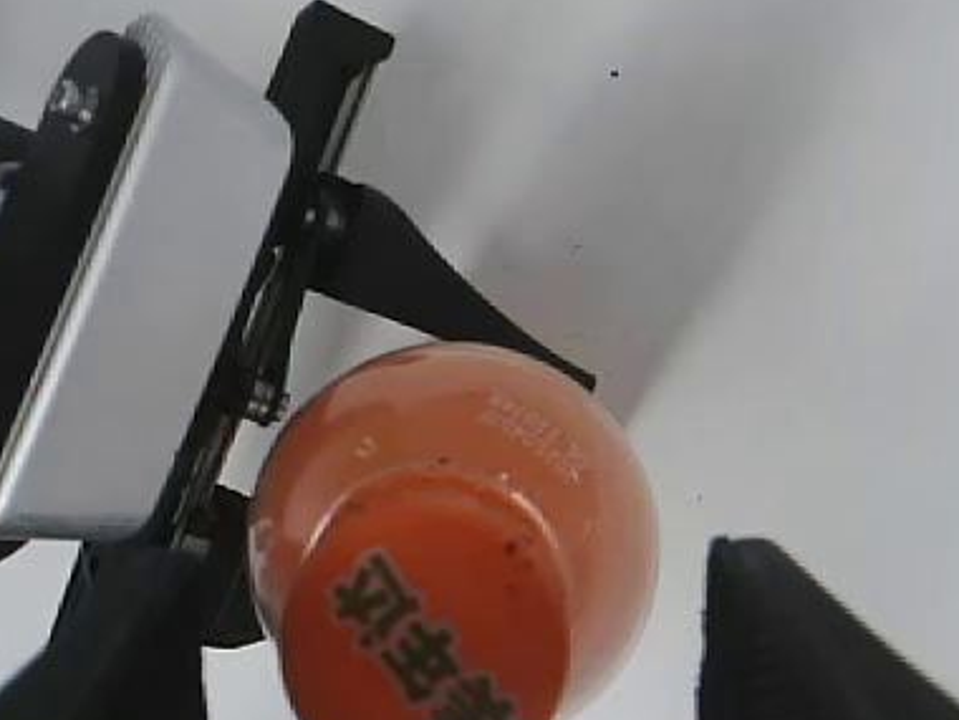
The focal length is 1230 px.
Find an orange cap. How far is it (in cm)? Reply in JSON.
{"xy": [425, 617], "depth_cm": 12.5}
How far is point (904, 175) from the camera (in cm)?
35.3
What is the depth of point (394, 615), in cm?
12.5
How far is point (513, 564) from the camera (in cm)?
12.6
